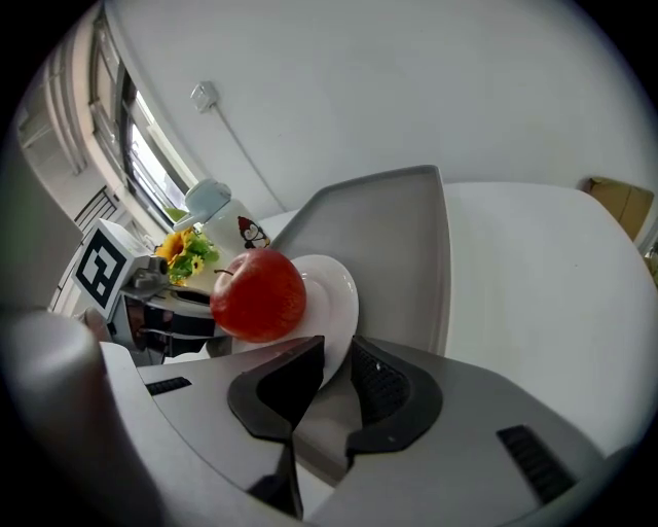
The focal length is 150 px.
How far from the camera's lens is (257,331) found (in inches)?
4.52

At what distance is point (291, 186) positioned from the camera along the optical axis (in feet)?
1.66

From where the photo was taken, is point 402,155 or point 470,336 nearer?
point 470,336

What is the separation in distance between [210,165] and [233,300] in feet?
2.49

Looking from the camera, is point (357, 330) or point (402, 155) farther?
point (402, 155)

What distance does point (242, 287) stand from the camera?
0.11 metres

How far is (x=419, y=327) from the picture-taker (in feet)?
0.34

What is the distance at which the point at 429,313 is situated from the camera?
105 mm

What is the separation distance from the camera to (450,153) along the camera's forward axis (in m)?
0.28

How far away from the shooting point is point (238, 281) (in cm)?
10.9

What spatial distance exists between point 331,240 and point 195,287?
316mm

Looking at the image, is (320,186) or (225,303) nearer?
(225,303)

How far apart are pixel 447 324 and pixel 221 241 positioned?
29.3cm

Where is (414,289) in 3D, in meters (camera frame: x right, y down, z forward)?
(0.069, 0.024, 0.124)

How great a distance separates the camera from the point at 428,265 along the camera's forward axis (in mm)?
131

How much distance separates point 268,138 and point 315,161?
0.17 metres

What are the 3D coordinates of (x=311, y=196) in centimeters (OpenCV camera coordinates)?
(-8.2, -22.9, 51.3)

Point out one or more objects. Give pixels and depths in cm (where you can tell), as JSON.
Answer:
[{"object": "plate", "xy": [334, 293]}, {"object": "apple", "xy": [258, 295], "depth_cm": 11.2}]
